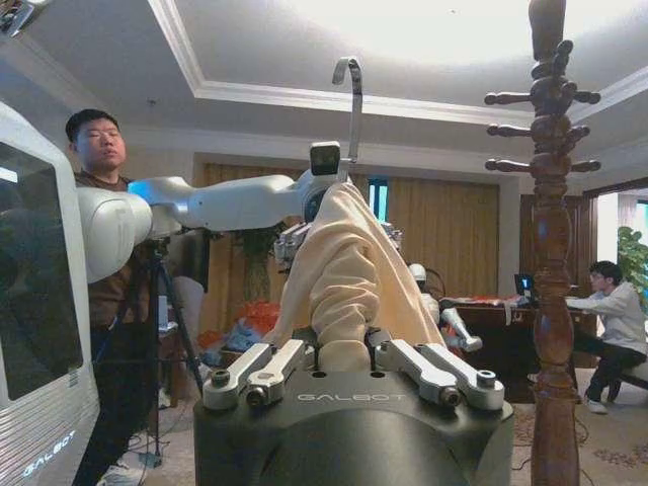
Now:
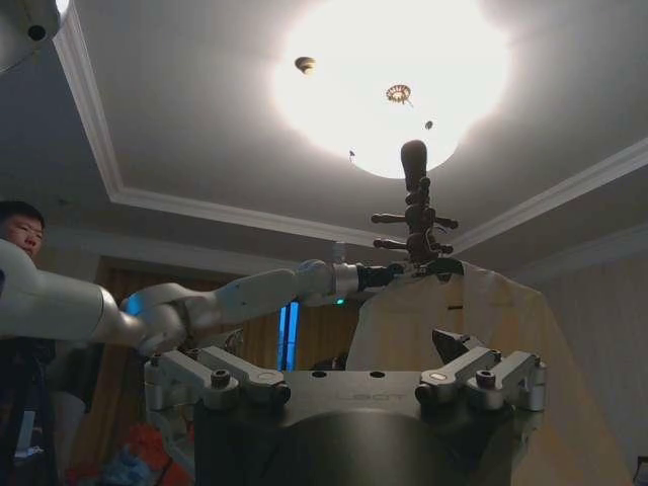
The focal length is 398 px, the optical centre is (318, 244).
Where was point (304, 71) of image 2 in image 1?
out of view
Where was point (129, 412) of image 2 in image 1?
[239, 292]
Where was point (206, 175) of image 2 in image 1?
[285, 59]
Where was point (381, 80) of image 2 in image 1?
out of view
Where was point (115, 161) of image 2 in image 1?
[194, 53]
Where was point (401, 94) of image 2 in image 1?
out of view
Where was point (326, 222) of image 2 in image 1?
[418, 99]
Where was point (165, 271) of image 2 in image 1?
[258, 164]
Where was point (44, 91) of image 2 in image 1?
out of view
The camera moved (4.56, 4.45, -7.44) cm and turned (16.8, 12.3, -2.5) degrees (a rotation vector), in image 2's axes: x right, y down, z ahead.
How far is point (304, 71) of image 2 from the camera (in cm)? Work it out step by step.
Match in image 1: out of view, so can't triangulate
Estimated depth ≈ 213.4 cm
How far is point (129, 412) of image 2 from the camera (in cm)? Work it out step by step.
Match in image 1: (239, 292)
Lens distortion: small
Without the rotation = (239, 292) rotated by (-16.8, -12.3, 2.5) degrees = (127, 421)
Parallax in y = 421 - 412 = 9 px, too small to triangulate
Estimated depth ≈ 429.7 cm
